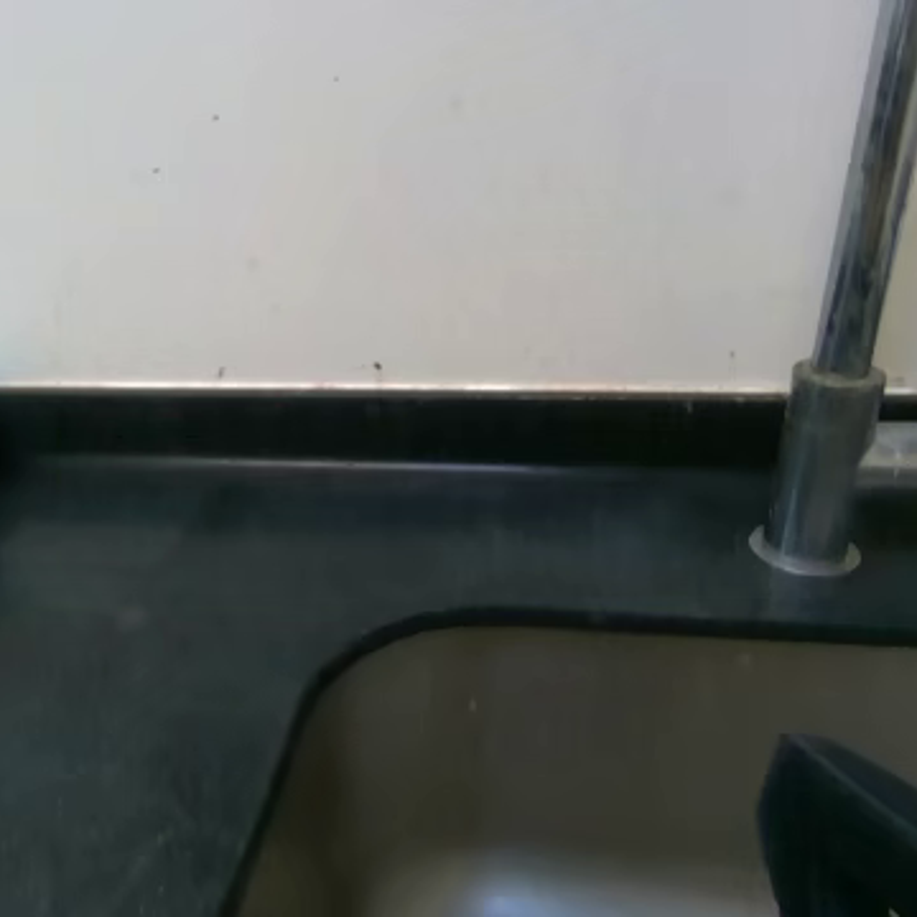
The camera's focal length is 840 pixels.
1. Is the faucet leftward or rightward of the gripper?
right
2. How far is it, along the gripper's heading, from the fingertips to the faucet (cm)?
26.2 cm
